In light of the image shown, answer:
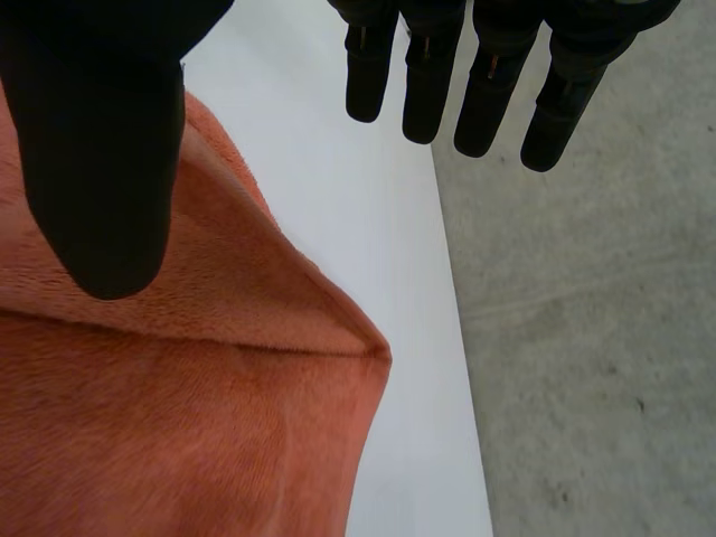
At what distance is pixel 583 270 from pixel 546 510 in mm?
259

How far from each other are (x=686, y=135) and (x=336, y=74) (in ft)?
1.299

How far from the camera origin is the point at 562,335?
1.607 ft

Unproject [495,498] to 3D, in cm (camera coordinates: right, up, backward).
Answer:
(15.1, -25.0, -46.9)

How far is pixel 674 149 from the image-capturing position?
492 mm

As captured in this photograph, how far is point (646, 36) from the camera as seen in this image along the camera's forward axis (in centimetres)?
56.0

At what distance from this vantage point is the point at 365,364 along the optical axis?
12.62 inches

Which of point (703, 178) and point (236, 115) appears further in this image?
point (703, 178)

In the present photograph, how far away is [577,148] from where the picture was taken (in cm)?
55.9

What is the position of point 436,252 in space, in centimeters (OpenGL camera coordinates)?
(10.7, 1.6, -56.9)

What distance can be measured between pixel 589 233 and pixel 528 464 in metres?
0.269

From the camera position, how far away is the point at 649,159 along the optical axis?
50.3cm

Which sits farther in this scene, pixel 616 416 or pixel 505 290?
pixel 505 290

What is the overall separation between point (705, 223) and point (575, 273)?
0.131m

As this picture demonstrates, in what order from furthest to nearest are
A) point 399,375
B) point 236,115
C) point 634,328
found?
point 634,328
point 399,375
point 236,115

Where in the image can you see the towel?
(169, 424)

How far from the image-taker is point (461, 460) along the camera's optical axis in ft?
1.440

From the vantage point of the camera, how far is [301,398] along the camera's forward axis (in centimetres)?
25.3
